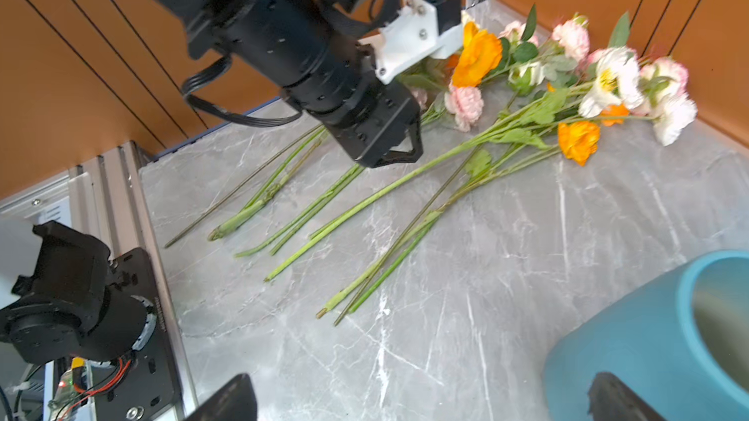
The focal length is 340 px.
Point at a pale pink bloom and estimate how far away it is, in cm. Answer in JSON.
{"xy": [462, 100], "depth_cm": 48.2}
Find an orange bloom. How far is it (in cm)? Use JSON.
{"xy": [579, 135], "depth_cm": 44.4}
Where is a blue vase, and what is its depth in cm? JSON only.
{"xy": [732, 341], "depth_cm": 18.5}
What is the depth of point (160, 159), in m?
0.52
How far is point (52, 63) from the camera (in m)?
0.44
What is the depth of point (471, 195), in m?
0.45
